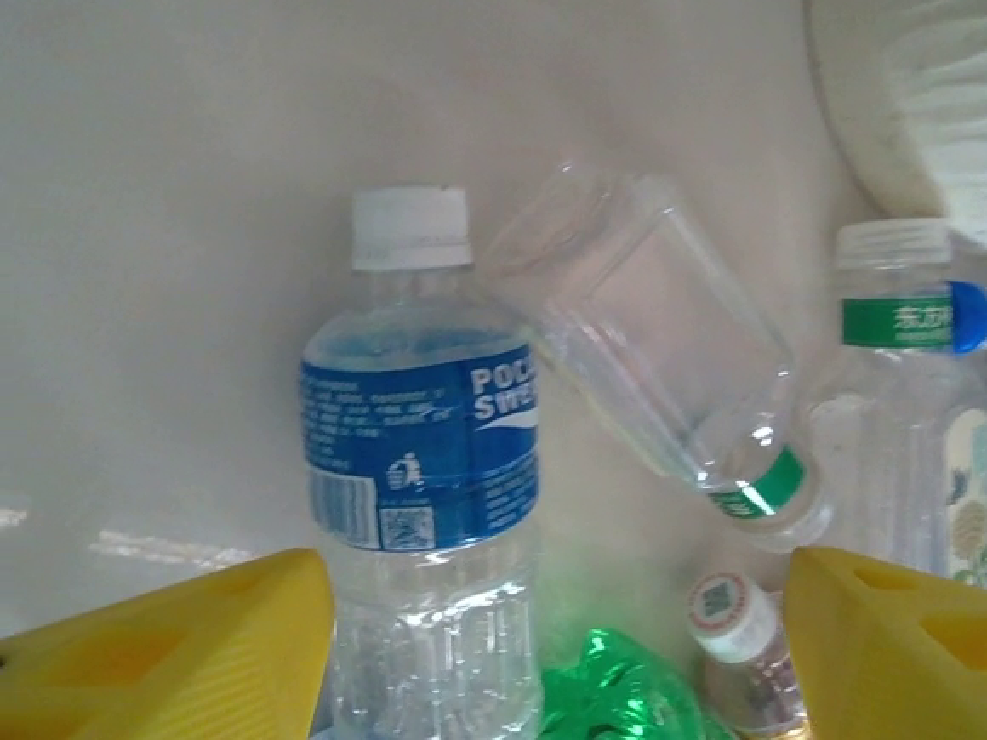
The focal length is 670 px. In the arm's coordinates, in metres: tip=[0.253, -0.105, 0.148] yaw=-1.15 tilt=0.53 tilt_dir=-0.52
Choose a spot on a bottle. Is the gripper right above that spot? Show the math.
Bottle: at (417, 387)
Where the gripper would land: (427, 446)
Offset right in the image ≈ -0.001 m
Offset up in the image ≈ 0.013 m
Image right, in the arm's axes = (cos(yaw), sin(yaw)) = (cos(-1.15), sin(-1.15)) = (0.408, -0.913)
Image up, in the arm's axes = (-sin(yaw), cos(yaw)) = (0.913, 0.408)
Move = offset right * image right + offset up * image up = -0.001 * (0.408, -0.913) + 0.013 * (0.913, 0.408) = (0.011, 0.006) m
Goal = tip + move = (0.253, -0.105) + (0.011, 0.006) = (0.264, -0.099) m
Distance to move = sqrt(0.011^2 + 0.006^2) = 0.013 m
Lined up (within 0.02 m)? 0.013 < 0.02, so yes
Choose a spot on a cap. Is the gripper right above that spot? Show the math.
Cap: at (405, 228)
Where the gripper would land: (427, 446)
Offset right in the image ≈ 0.002 m
Offset up in the image ≈ 0.051 m
Image right, in the arm's axes = (cos(yaw), sin(yaw)) = (cos(-1.15), sin(-1.15)) = (0.408, -0.913)
Image up, in the arm's axes = (-sin(yaw), cos(yaw)) = (0.913, 0.408)
Move = offset right * image right + offset up * image up = 0.002 * (0.408, -0.913) + 0.051 * (0.913, 0.408) = (0.047, 0.019) m
Goal = tip + move = (0.253, -0.105) + (0.047, 0.019) = (0.300, -0.086) m
Distance to move = sqrt(0.047^2 + 0.019^2) = 0.051 m
Lined up (within 0.02 m)? 0.051 >= 0.02, so no
